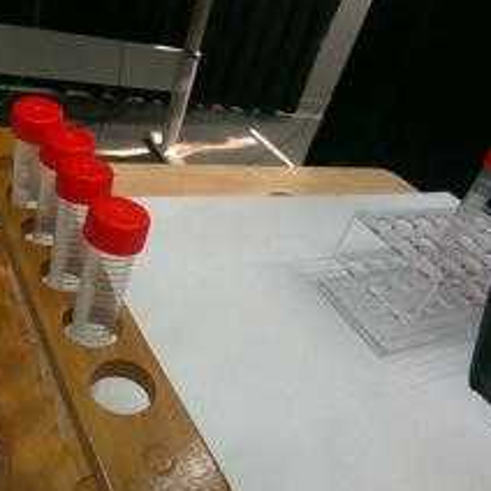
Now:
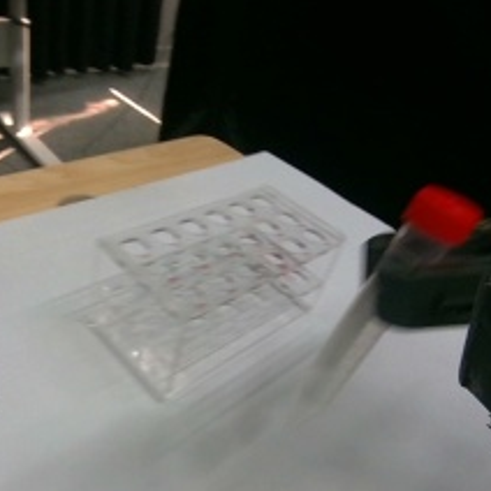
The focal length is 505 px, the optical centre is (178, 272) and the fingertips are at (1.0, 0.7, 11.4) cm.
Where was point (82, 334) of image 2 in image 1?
[313, 292]
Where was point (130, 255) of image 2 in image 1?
[385, 228]
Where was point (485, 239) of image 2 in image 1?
out of view
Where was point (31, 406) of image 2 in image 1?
[273, 330]
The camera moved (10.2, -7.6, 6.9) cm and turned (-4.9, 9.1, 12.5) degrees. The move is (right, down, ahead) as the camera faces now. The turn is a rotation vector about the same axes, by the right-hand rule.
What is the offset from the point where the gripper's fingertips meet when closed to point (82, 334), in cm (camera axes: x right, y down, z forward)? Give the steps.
Same point in image 1: (313, 292)
Lens distortion: small
With the camera's turn undone = (313, 292) rotated by (4.9, -9.1, -12.5) degrees = (227, 229)
Shift in x = 227 - 82 = 145 px
Pixels from centre = 227 - 178 = 49 px
Depth = (focal length × move right - pixels from centre × move ahead) / shift = (505 × 10.2 - 49 × 6.9) / 145 = (5151 - 338.1) / 145 = 4812.9 / 145 = 33.2 cm
Right of the camera = (x - centre x) × depth / focal length = (82 - 178) × 33.2 / 505 = -6.3 cm
Down from the camera = (y - centre y) × depth / focal length = (334 - 272) × 33.2 / 505 = 4.1 cm
Offset = (right, down, depth) - fingertips = (-6.3, 4.1, 33.2) - (1.0, 0.7, 11.4) = (-7.3, 3.4, 21.8) cm
Between the fingers? no
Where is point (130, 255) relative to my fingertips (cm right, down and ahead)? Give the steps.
Same point in image 1: (385, 228)
Lens distortion: small
With the camera's turn undone = (385, 228) rotated by (4.9, -9.1, -12.5) degrees = (281, 154)
Shift in x = 281 - 130 = 151 px
Pixels from centre = 281 - 178 = 103 px
Depth = (focal length × move right - pixels from centre × move ahead) / shift = (505 × 10.2 - 103 × 6.9) / 151 = (5151 - 710.7) / 151 = 4440.3 / 151 = 29.4 cm
Right of the camera = (x - centre x) × depth / focal length = (130 - 178) × 29.4 / 505 = -2.8 cm
Down from the camera = (y - centre y) × depth / focal length = (255 - 272) × 29.4 / 505 = -1.0 cm
Offset = (right, down, depth) - fingertips = (-2.8, -1.0, 29.4) - (1.0, 0.7, 11.4) = (-3.8, -1.7, 18.0) cm
Between the fingers? no
